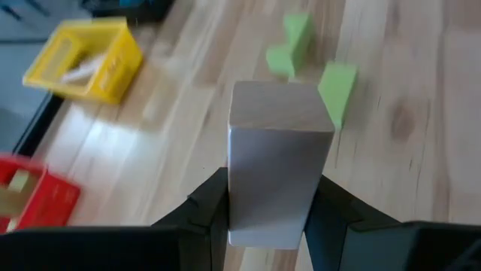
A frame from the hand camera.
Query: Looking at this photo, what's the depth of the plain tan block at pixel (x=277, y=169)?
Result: 2.9 in
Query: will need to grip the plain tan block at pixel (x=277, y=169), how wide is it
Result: 1.1 in
